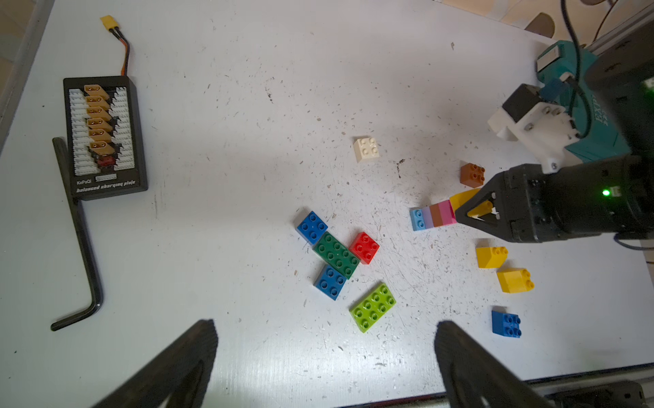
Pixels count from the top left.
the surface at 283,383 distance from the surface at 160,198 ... 10.5 inches
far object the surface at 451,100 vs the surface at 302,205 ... the surface at 451,100
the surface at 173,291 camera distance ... 10.7 inches
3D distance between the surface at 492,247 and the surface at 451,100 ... 10.7 inches
